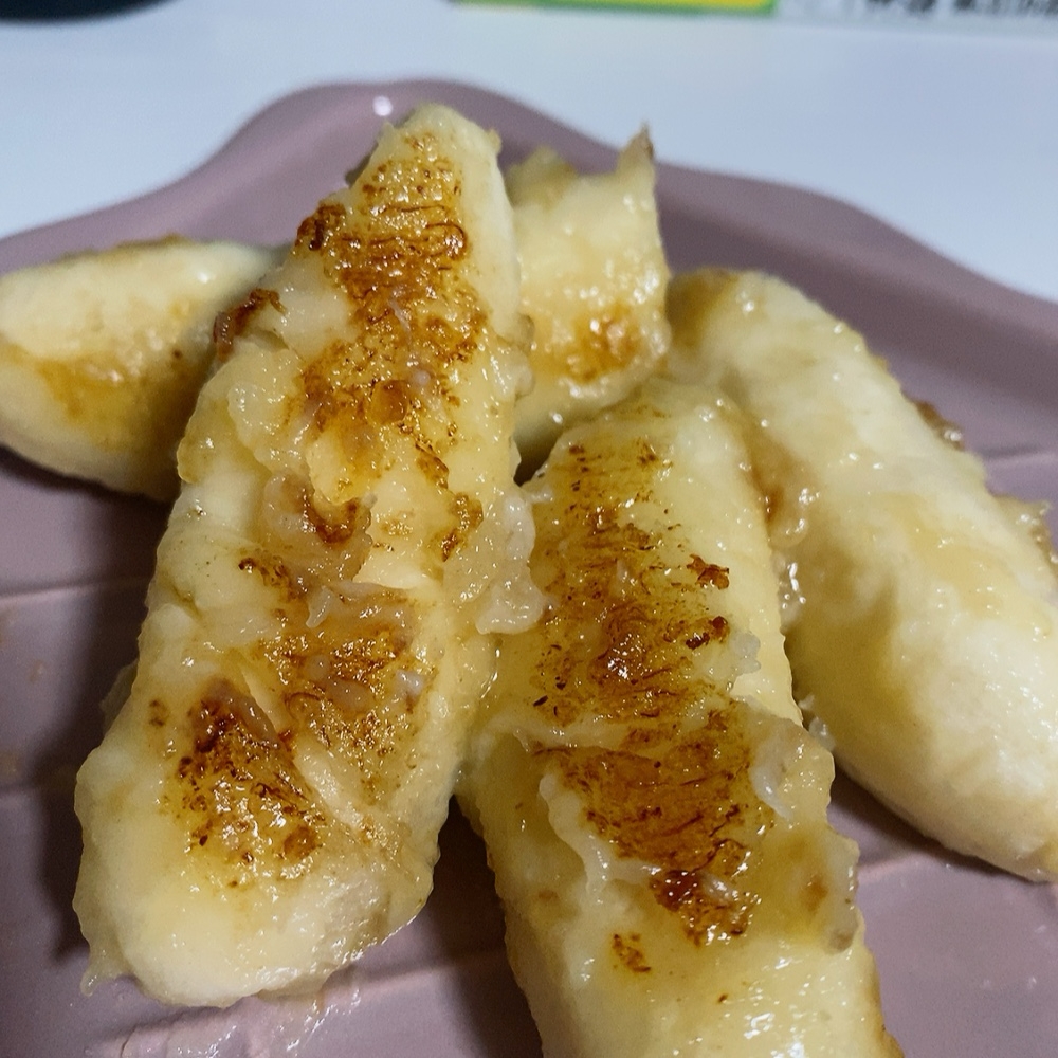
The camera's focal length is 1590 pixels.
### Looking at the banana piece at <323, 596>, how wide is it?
1.4 inches

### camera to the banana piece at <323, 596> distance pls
6.1 inches

